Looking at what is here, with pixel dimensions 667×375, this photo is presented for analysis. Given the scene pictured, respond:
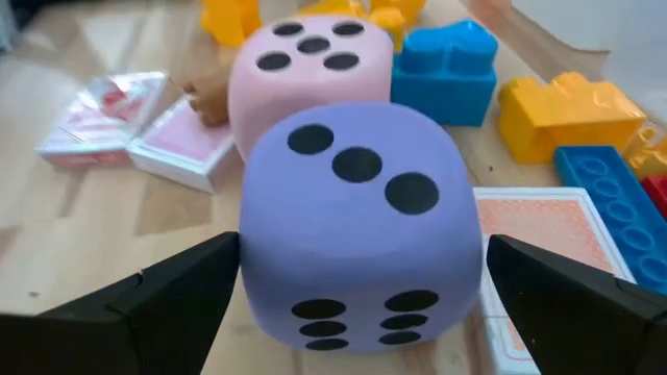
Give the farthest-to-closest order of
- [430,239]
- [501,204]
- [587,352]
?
[501,204], [430,239], [587,352]

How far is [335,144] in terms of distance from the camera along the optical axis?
0.11 m

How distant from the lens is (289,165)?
0.345 feet

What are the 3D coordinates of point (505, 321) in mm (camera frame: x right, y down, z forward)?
(70, 54, 136)

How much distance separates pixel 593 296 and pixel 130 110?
282 millimetres

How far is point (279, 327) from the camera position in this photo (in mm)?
115

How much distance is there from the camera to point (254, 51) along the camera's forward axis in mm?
173

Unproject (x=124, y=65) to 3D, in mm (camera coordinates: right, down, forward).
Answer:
(-206, -122, 331)

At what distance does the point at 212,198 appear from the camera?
21.4 cm

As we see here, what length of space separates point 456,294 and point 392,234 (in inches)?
1.23

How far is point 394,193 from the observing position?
98mm

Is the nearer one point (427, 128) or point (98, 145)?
point (427, 128)

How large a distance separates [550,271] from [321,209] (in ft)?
0.19

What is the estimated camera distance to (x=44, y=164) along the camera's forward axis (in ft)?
0.80

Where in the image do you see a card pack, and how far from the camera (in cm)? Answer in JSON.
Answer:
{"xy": [542, 225], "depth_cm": 16.3}

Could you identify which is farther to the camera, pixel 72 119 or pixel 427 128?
pixel 72 119

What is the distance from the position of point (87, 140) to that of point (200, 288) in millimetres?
209

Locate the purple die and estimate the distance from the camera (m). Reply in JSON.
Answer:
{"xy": [354, 198], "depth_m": 0.098}

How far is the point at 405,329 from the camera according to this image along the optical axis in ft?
0.40
